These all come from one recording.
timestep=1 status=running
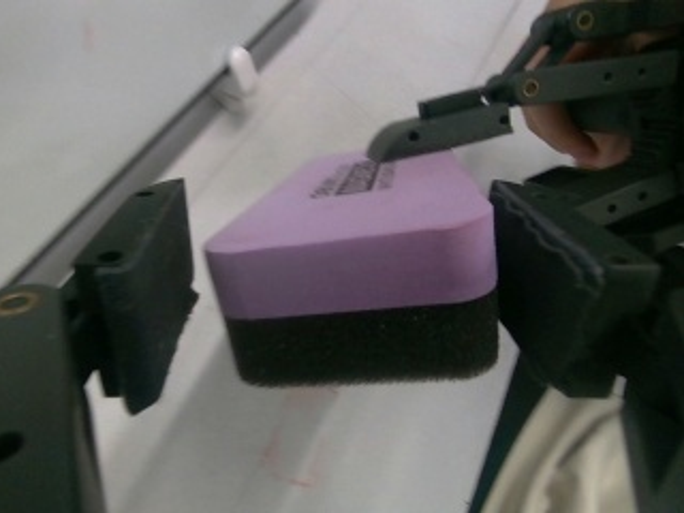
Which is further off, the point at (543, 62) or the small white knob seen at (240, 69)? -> the small white knob seen at (240, 69)
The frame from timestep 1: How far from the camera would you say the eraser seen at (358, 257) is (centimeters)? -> approx. 8.0 centimetres
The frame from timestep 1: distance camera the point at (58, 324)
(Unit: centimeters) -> approx. 6.8 centimetres
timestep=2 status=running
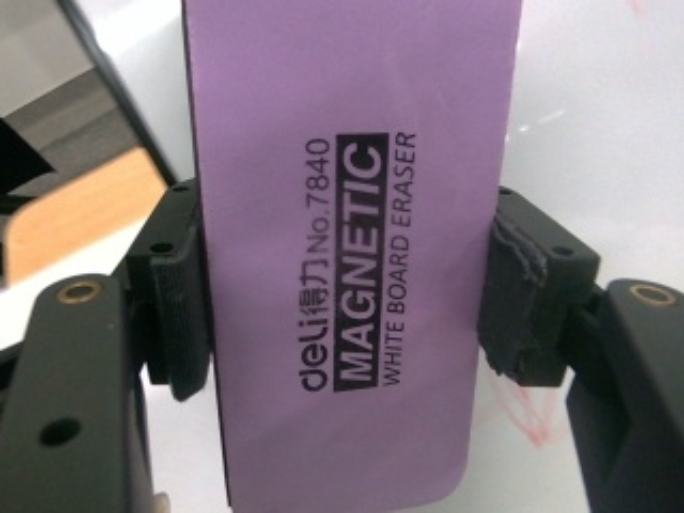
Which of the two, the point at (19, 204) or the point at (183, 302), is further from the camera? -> the point at (19, 204)
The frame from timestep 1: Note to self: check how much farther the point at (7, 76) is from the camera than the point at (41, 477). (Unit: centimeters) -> approx. 8.0 centimetres
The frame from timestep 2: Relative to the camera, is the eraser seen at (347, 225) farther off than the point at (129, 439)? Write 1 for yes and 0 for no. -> 1
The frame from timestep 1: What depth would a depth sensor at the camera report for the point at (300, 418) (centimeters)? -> approx. 21.0 centimetres
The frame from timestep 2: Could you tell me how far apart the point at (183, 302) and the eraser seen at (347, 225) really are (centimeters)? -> approx. 3.3 centimetres
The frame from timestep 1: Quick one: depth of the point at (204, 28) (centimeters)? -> approx. 18.9 centimetres
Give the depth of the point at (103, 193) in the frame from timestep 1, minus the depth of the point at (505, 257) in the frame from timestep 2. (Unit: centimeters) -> 7.7 centimetres
